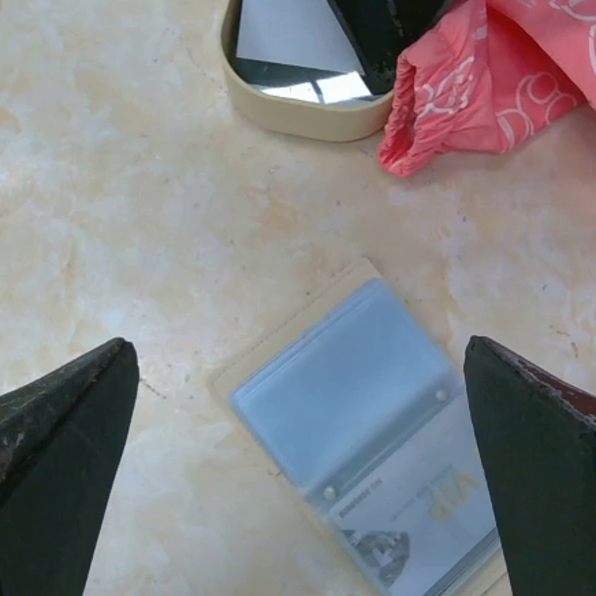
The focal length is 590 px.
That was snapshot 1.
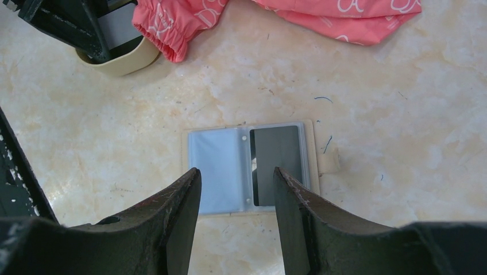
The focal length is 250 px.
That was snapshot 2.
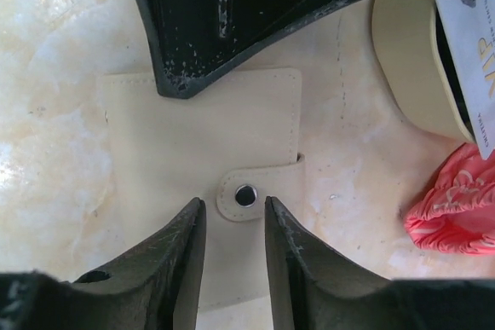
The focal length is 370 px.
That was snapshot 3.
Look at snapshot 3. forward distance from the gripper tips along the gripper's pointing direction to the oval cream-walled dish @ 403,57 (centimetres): 6
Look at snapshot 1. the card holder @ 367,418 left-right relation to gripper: right
